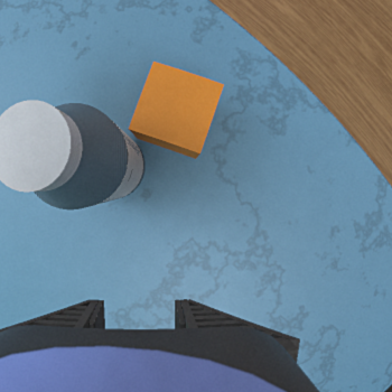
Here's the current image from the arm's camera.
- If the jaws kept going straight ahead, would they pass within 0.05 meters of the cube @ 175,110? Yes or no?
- no
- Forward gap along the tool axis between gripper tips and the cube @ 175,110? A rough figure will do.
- Looks like 7 centimeters.
